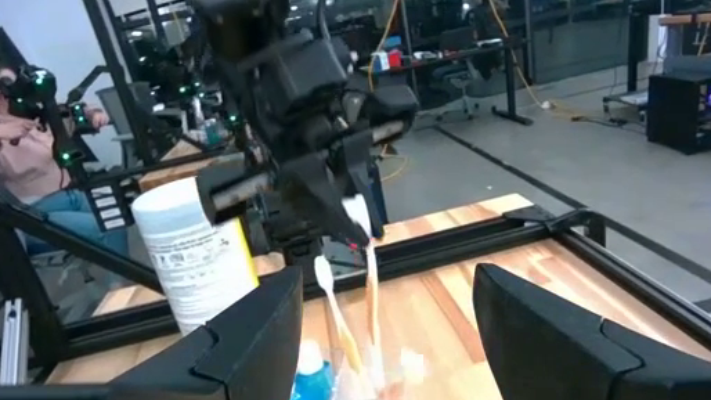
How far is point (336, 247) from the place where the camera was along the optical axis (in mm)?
700

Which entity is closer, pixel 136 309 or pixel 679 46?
pixel 136 309

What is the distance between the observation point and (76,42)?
11.462ft

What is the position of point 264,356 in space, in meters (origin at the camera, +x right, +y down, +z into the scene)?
(-0.015, 0.026, 0.074)

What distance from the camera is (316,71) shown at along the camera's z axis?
0.986ft

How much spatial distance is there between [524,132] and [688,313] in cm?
408.9

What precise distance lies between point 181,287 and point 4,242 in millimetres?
253

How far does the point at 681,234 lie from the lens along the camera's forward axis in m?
2.134

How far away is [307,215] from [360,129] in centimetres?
7.7

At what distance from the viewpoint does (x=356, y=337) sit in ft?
1.769

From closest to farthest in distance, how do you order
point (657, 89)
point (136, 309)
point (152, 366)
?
point (152, 366), point (136, 309), point (657, 89)

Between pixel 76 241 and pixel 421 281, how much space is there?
0.453 meters

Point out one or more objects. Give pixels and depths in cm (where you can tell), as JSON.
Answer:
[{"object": "white-orange toothbrush", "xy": [374, 319]}, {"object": "leaning toothbrush", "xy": [347, 341], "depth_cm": 39.1}, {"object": "blue toothpaste tube", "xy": [309, 399], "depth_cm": 37.5}]

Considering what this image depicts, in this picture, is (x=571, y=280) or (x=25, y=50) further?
(x=25, y=50)

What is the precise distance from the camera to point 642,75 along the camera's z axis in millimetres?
4343

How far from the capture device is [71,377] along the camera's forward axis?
568 millimetres

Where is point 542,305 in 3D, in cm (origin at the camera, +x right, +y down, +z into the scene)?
(3.5, 2.0, 8.4)

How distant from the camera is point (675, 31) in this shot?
3.269 m
